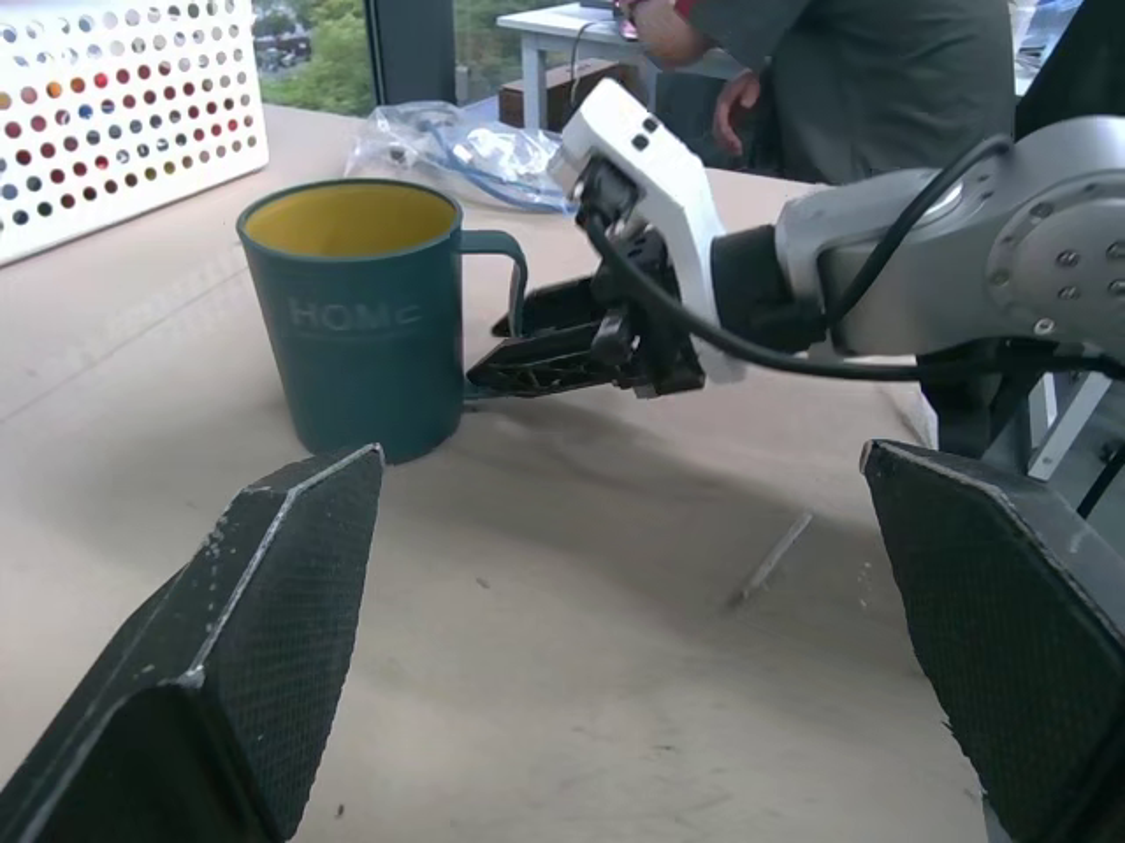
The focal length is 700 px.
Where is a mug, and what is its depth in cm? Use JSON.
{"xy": [348, 341], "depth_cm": 25.0}
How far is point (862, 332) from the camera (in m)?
0.235
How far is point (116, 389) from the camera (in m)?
0.314
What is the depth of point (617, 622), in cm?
22.1
